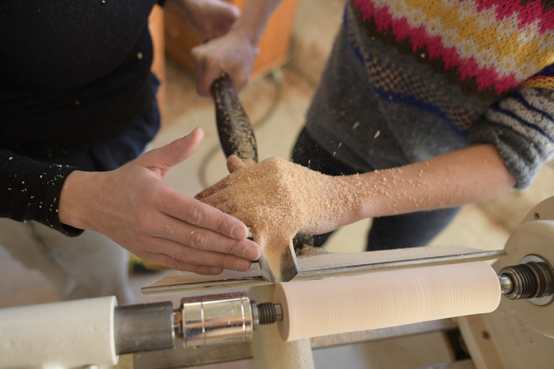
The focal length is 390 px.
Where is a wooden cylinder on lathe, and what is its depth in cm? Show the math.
Location: (385, 300)
Endpoints: (283, 311), (500, 285)
Size in pixels = √((500 - 283)² + (311 - 285)²) = 219 px
Actual size ≈ 23.2 cm
Distance = focal length · actual size / size in pixels = 390 · 23.2 / 219 = 41.3 cm
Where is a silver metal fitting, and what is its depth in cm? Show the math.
Location: (216, 319)
Endpoints: (181, 323), (252, 314)
Size in pixels = √((252 - 181)² + (323 - 314)²) = 72 px
Actual size ≈ 6.9 cm
Distance = focal length · actual size / size in pixels = 390 · 6.9 / 72 = 37.4 cm
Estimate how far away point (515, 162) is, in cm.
54.7
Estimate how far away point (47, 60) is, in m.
0.522
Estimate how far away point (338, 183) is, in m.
0.531
